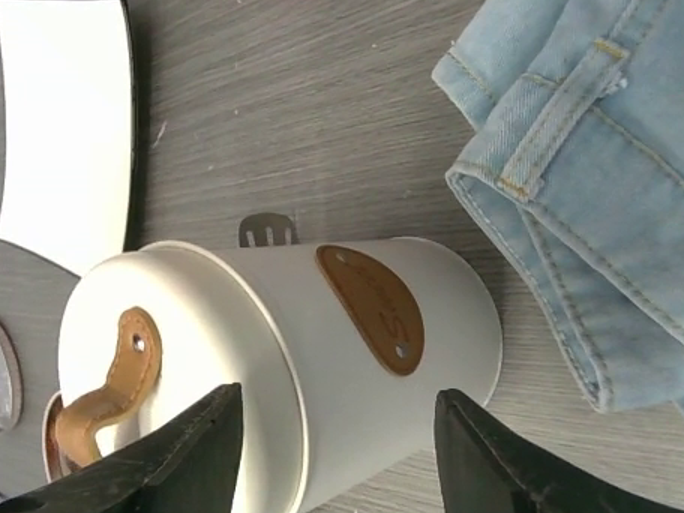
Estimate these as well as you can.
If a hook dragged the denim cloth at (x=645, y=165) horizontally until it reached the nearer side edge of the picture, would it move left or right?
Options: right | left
right
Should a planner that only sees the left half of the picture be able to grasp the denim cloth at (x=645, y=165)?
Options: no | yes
no
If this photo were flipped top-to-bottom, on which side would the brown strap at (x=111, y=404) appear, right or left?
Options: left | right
left
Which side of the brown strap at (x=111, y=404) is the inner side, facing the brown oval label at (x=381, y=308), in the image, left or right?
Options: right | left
right
